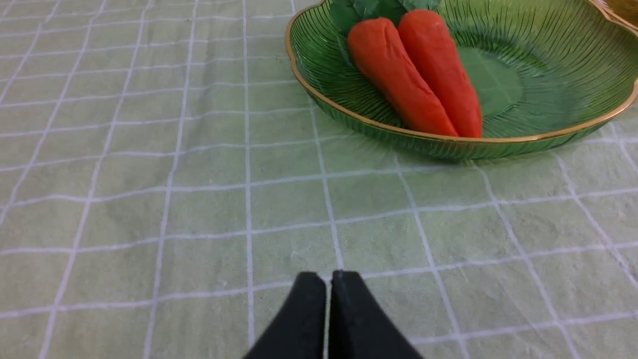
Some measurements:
Question: From the viewpoint of this shot, is the spot at pixel (440, 45) under 26 centimetres away? Answer yes or no.
Answer: No

Question: Can you estimate how far the spot at pixel (266, 123) is from the spot at pixel (179, 335)? [centimeters] Just the number.
Answer: 16.8

Question: Need depth of the spot at pixel (615, 304) from the camera. [centimeters] Just the number.
Answer: 24.8

Question: Need depth of the spot at pixel (164, 193) from the camera. [centimeters] Just the number.
Answer: 31.2

Question: What's the camera depth reading for the spot at pixel (330, 156)? [centimeters] Just the number.
Answer: 33.5

Question: Guess how far the spot at pixel (266, 123) is from the lens. [centimeters] Just the number.
Answer: 36.4

Question: i need the depth for the spot at pixel (178, 273)
[centimeters] Just the number.
Answer: 26.7

